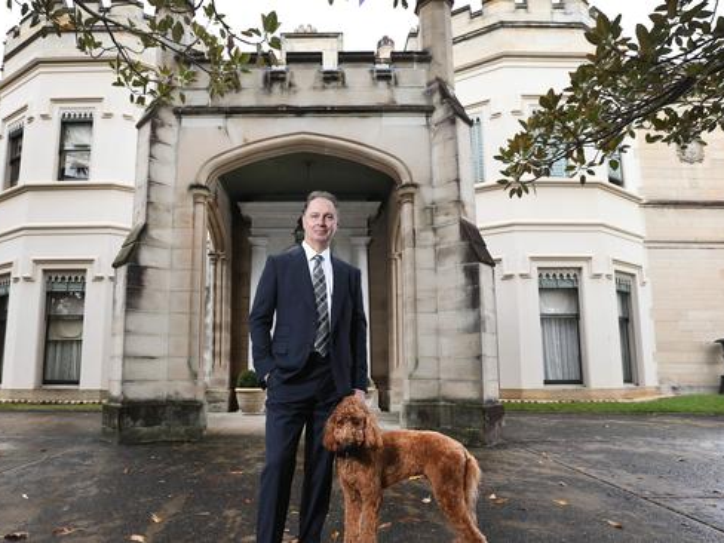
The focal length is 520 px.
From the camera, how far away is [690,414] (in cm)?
1095

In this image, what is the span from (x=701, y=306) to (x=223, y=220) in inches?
560

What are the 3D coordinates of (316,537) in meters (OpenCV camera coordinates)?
(-0.24, 1.39, 2.71)

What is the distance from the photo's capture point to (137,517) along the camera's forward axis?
354cm

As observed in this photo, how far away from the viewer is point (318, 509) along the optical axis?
273 centimetres

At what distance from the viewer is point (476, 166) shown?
1441 centimetres

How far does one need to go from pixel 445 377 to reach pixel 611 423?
169 inches

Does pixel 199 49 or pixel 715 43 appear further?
pixel 199 49

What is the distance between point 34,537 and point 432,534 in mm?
2495

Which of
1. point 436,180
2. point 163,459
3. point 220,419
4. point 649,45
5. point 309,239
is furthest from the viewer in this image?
point 220,419

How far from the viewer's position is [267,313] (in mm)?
2881

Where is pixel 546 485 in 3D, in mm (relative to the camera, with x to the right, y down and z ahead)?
(1592, 1864, 4688)

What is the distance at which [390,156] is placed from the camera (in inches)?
292

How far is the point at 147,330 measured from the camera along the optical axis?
21.5ft

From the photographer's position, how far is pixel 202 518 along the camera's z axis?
3541mm

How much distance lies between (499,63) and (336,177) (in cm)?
756

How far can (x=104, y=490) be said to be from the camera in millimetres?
4206

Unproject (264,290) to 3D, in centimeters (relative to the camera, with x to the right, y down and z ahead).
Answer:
(-55, 10, 289)

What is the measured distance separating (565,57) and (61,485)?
14953mm

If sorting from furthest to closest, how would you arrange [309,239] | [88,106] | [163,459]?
1. [88,106]
2. [163,459]
3. [309,239]

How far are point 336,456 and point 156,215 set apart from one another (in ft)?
17.3

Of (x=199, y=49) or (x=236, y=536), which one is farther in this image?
(x=199, y=49)
